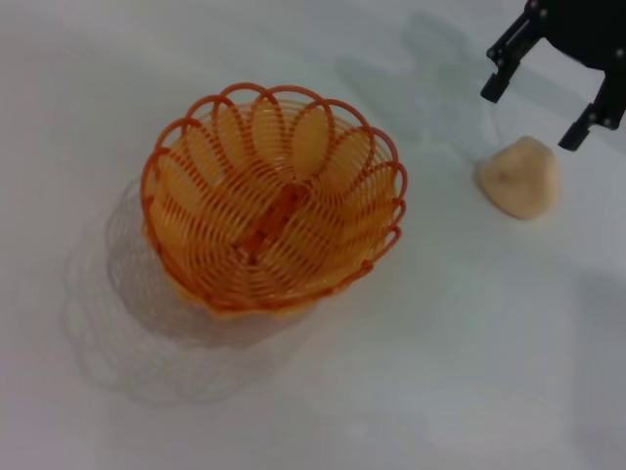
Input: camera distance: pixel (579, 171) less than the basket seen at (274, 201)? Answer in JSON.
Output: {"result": false}
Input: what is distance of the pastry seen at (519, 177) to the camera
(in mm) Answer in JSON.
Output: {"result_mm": 434}
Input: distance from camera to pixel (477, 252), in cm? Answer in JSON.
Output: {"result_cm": 40.3}
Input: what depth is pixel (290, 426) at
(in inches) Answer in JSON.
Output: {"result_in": 11.1}
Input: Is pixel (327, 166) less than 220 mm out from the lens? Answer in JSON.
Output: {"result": false}
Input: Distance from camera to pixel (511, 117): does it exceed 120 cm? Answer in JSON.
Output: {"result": false}
